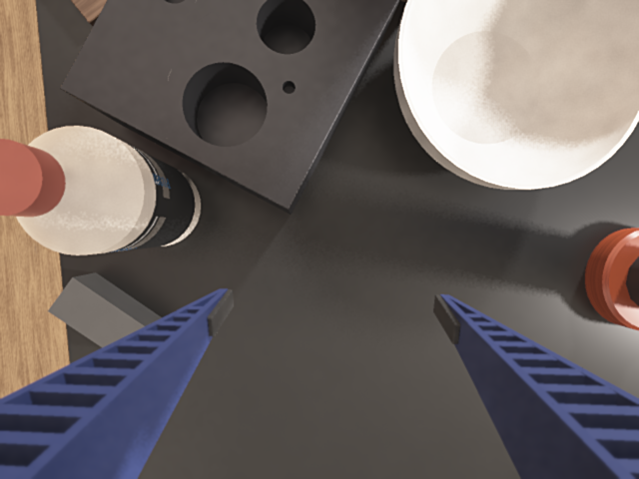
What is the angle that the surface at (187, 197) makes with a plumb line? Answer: Approx. 0 degrees.
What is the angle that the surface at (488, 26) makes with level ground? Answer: Approx. 25 degrees.
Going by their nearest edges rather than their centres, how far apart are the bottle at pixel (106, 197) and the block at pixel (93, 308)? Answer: Approx. 0.041 m.
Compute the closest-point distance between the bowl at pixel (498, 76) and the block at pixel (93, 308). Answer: Approx. 0.244 m.
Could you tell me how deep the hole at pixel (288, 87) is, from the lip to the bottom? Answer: Approx. 0.008 m.
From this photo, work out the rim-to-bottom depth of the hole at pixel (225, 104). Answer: Approx. 0.029 m.
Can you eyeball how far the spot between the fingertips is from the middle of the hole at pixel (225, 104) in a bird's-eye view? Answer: Approx. 0.126 m.
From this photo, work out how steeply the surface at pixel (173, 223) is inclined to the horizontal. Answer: Approx. 90 degrees.
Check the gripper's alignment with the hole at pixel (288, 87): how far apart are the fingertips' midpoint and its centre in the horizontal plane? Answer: Approx. 0.124 m.
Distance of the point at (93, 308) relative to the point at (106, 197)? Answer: Approx. 0.129 m.
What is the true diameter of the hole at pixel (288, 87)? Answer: Approx. 0.008 m.
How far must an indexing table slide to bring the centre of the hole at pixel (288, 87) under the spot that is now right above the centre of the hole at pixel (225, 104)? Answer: Approx. 0.041 m.
